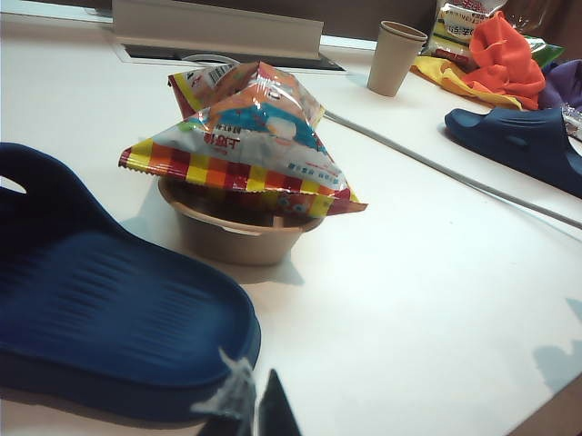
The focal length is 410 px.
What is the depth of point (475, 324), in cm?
30.8
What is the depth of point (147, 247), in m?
0.247
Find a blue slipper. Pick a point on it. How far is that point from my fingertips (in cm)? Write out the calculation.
Where the fingertips would meet: at (258, 384), depth: about 9.5 cm
Blue slipper: at (526, 141), depth: about 55.9 cm
Forward = object depth - fingertip depth = 55.9 - 9.5 = 46.4 cm
Right of the fingertips: about 31.5 cm
Down from the fingertips: about -14.3 cm
Distance = sqrt(forward^2 + right^2 + down^2) = sqrt(46.4^2 + 31.5^2 + (-14.3)^2) = 57.9 cm
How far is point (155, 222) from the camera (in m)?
0.307
